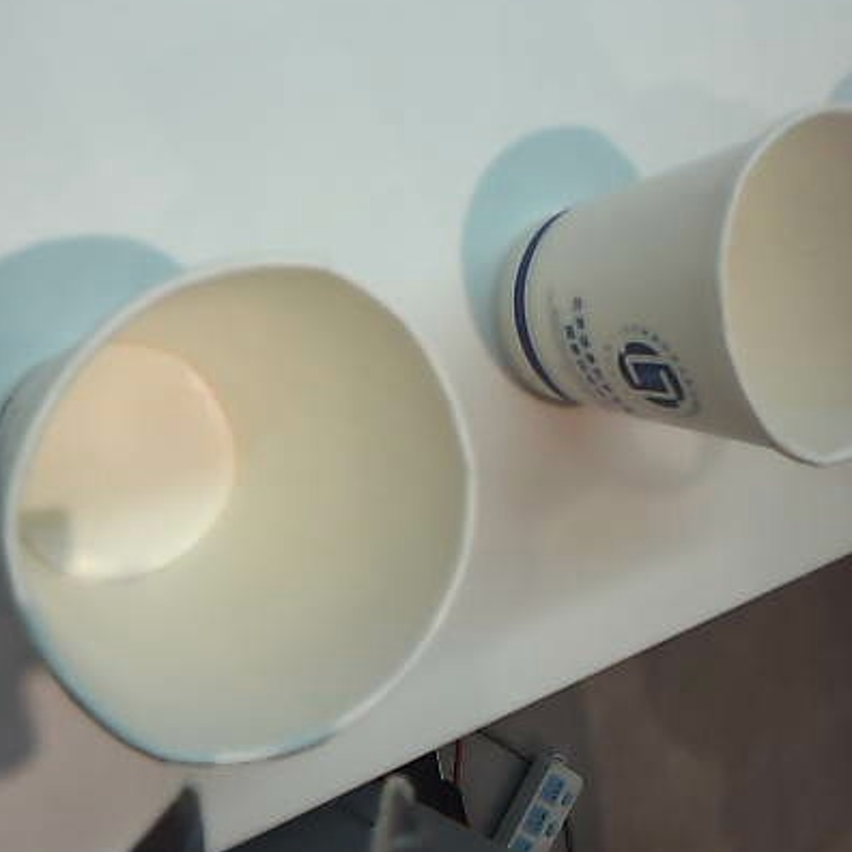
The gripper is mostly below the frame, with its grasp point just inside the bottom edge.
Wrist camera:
Prompt: Relative to the gripper's current aim, how far over and up or down is the white cup seen at x=803, y=242?
Options: 0.108 m to the left, 0.006 m up | 0.108 m to the right, 0.006 m up
Response: 0.108 m to the right, 0.006 m up

Prompt: How far does the TCP still need to travel forward to reach the level of the white cup seen at x=803, y=242?
Options: 0.166 m | 0.357 m
Response: 0.166 m

